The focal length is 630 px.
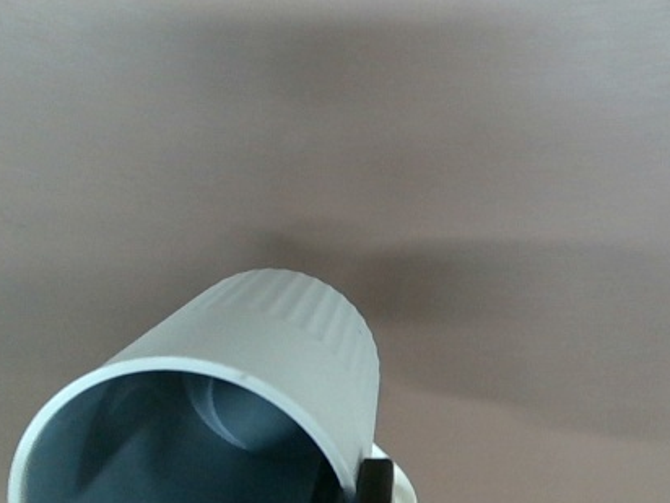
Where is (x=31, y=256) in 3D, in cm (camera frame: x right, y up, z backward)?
(-15.0, -0.3, -32.9)

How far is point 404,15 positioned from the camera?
24.9cm

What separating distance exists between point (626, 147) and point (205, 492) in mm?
202

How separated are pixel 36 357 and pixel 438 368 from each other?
21.4 cm

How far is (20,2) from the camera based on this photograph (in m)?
0.287

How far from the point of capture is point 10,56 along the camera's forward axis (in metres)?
0.296

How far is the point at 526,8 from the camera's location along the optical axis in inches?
9.32

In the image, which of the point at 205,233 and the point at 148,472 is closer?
the point at 148,472

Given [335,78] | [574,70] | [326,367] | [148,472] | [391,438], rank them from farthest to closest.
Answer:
1. [391,438]
2. [335,78]
3. [574,70]
4. [148,472]
5. [326,367]

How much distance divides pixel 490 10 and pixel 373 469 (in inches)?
7.04

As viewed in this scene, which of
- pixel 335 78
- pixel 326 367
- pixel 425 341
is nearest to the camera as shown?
pixel 326 367

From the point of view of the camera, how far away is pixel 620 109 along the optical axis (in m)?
0.239

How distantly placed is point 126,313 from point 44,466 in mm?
174

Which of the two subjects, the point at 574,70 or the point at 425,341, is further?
the point at 425,341

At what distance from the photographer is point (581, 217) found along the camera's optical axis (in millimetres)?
256

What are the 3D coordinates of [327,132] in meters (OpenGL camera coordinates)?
(-0.003, 0.051, -0.271)

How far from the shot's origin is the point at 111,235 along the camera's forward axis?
31.4cm

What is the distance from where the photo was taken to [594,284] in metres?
0.264

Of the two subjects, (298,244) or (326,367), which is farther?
(298,244)

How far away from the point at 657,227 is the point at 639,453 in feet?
0.367

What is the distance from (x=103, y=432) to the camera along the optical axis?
0.182 m

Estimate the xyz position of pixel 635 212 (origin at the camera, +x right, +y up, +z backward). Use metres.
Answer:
(0.124, 0.016, -0.250)

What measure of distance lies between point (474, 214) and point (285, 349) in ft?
0.445
